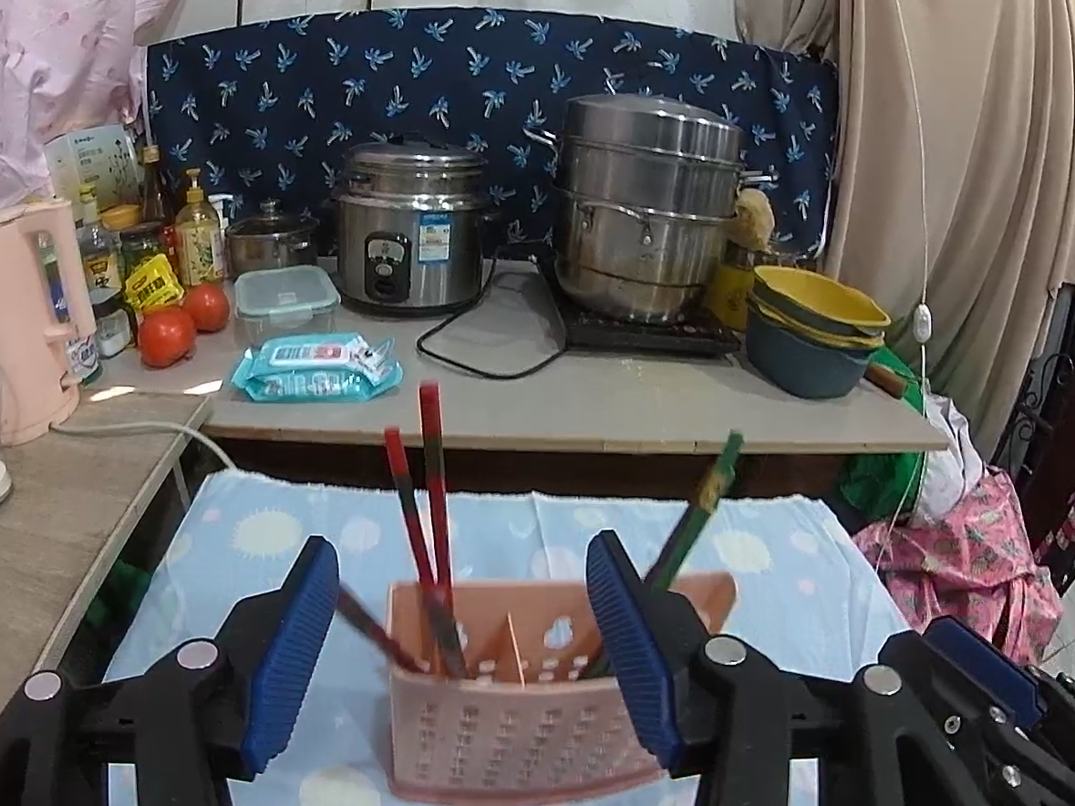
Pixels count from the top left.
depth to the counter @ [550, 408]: 66.3 cm
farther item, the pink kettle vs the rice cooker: The rice cooker
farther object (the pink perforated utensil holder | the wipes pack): The wipes pack
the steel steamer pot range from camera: 69.5 cm
